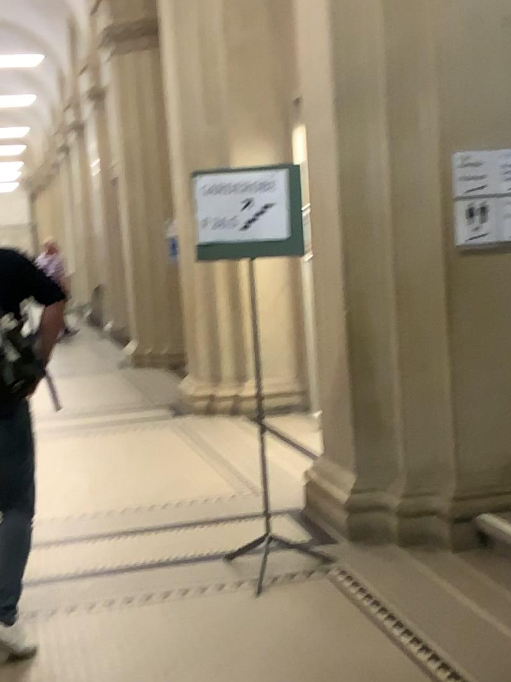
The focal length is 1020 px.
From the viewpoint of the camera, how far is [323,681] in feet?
11.2

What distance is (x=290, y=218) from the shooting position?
437 cm

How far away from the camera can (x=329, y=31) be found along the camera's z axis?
4869mm

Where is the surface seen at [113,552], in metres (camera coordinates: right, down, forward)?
(-0.69, 1.03, 4.94)

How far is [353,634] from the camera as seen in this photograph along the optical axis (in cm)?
382

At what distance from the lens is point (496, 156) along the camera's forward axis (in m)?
4.72

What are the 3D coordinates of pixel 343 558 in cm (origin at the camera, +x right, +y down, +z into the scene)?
(40, 100, 471)

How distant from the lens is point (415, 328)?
483cm

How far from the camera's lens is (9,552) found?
3.81 m

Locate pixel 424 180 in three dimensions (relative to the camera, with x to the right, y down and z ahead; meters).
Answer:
(0.77, -0.74, 4.70)

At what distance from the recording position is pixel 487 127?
15.4 feet

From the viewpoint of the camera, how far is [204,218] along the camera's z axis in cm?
444
